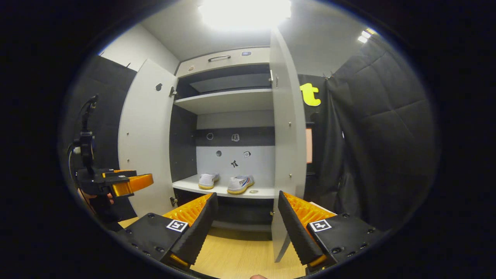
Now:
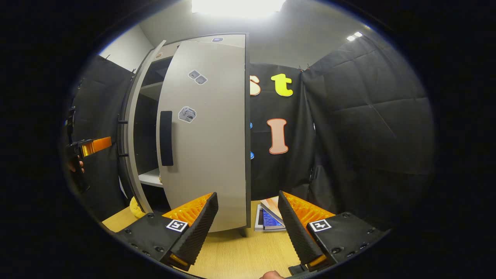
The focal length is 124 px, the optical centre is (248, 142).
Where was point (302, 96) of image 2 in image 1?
[329, 105]
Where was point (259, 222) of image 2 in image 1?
hidden
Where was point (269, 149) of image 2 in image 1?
hidden
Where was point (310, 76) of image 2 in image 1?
[335, 84]
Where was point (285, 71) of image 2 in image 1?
[311, 80]
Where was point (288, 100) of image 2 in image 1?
[317, 110]
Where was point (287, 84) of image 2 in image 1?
[314, 94]
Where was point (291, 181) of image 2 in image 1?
[320, 189]
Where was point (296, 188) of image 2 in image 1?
[324, 196]
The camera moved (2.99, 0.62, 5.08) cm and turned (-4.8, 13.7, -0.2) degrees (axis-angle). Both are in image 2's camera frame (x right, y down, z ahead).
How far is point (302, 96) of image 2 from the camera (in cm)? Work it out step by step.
In image 1: (329, 105)
Lens distortion: too large to triangulate
Estimated depth ~ 101.5 cm
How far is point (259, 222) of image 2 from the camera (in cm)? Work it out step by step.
In image 1: hidden, so can't triangulate
Estimated depth ~ 50.2 cm
